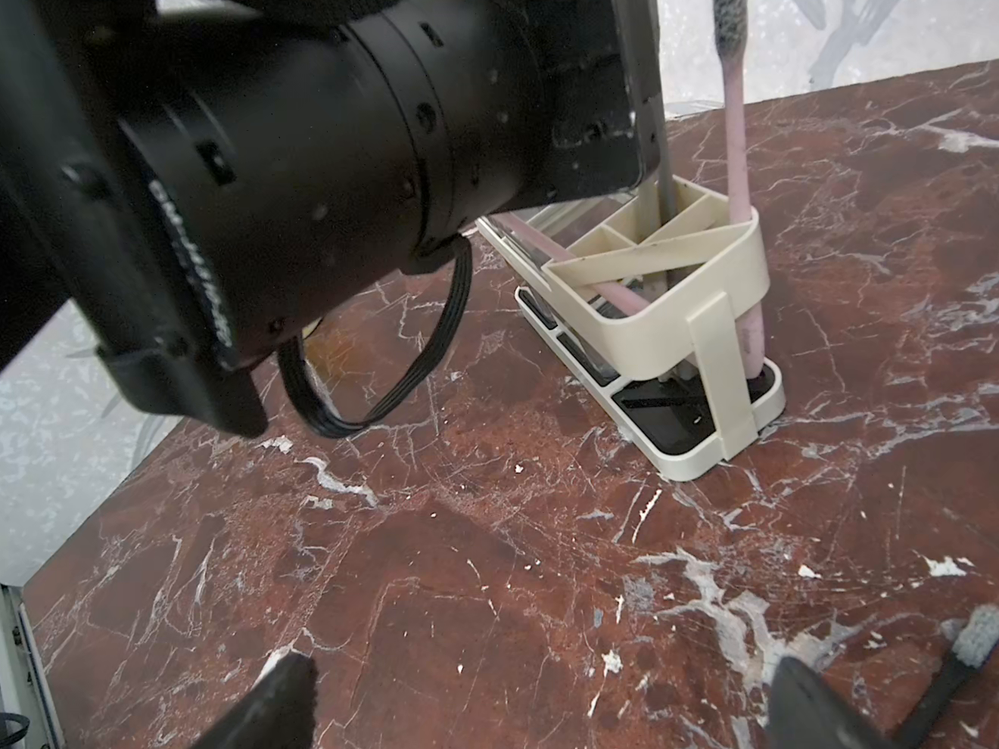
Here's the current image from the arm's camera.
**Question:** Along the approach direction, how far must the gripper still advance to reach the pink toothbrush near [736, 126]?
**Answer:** Estimated 14.4 cm.

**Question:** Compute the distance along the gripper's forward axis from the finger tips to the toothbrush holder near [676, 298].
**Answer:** Roughly 13.7 cm ahead of the tips.

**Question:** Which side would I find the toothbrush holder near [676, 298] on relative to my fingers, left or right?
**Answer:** Right for the toothbrush holder near [676, 298].

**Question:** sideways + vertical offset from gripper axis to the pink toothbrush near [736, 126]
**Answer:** Shift 7.1 cm right and 8.4 cm up.

